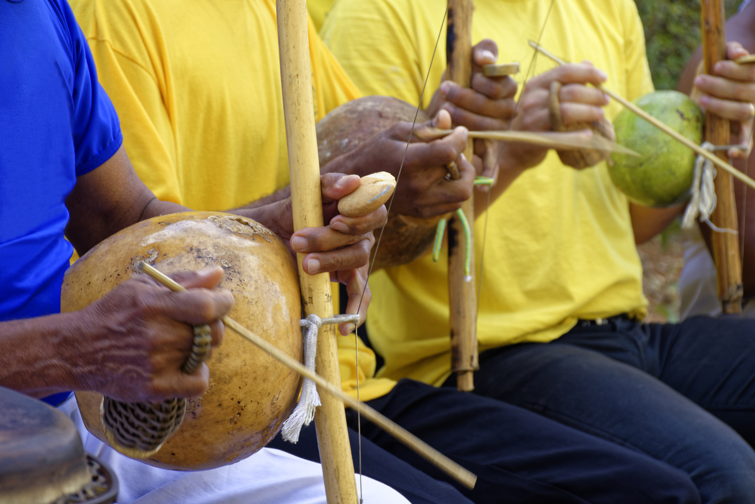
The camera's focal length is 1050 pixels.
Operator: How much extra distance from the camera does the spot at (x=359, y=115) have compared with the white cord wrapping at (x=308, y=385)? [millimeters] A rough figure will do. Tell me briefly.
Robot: Approximately 451 millimetres.
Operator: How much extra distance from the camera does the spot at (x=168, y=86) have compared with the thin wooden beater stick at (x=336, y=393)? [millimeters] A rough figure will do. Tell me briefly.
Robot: Approximately 489 millimetres.
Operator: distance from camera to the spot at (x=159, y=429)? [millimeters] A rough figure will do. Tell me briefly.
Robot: About 946 millimetres from the camera.
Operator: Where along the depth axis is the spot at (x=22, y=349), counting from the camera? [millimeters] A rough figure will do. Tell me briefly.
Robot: 924 millimetres from the camera.
